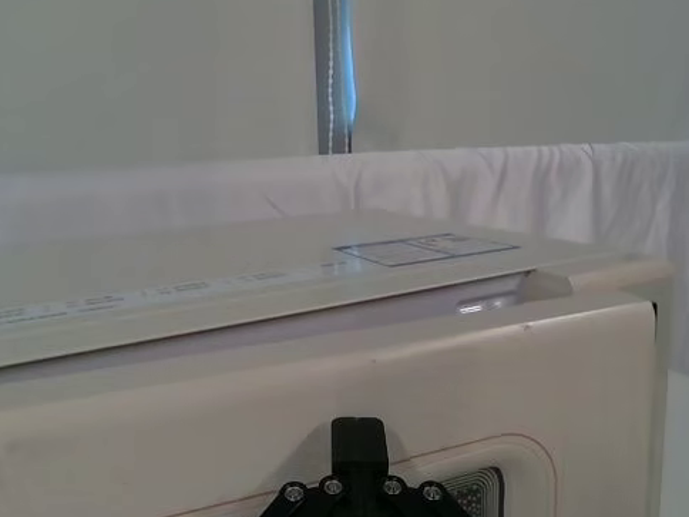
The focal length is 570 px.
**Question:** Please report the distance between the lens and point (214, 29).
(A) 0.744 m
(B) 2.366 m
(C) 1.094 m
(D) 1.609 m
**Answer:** A

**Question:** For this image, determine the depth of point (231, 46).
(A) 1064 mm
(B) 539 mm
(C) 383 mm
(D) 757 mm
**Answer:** D

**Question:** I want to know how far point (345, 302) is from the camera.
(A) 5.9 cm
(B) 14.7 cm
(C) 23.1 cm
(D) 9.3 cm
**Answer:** C

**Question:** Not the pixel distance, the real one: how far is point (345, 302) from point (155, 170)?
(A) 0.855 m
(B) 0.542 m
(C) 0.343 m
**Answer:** C

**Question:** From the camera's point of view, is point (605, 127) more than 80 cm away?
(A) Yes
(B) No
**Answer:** A

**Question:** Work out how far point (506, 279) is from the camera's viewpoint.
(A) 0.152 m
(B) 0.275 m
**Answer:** B

